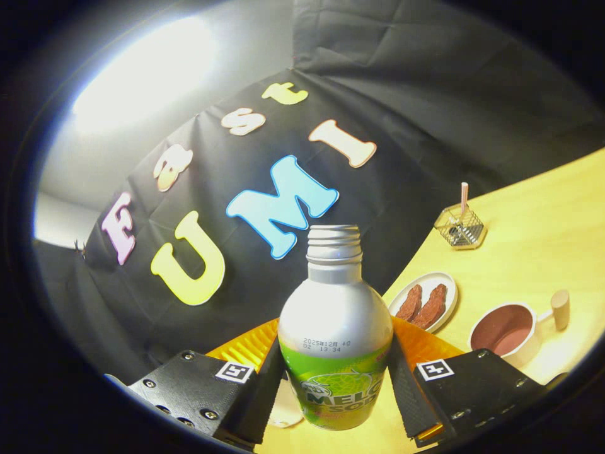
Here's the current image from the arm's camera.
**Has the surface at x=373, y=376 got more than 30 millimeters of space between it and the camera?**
Yes.

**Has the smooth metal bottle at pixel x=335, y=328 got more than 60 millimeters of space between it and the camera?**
Yes.

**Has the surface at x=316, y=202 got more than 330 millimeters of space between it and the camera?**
Yes.

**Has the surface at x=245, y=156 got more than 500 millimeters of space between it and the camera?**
Yes.

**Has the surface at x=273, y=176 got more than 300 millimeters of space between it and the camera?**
Yes.

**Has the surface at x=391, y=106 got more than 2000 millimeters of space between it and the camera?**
No.

